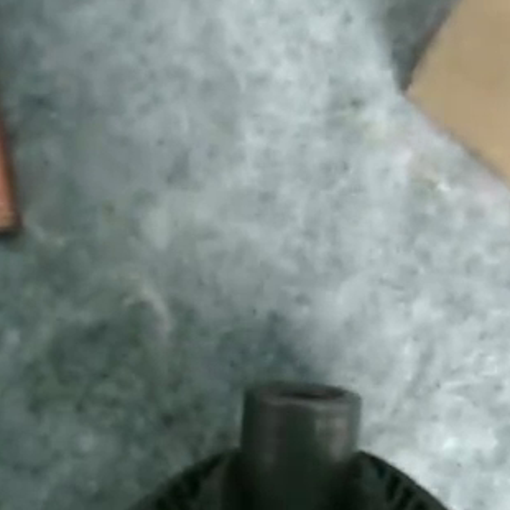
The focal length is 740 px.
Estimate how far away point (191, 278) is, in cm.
13.2
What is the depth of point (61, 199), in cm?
13.0
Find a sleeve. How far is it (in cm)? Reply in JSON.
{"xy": [300, 423], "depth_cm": 10.6}
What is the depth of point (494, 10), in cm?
11.3
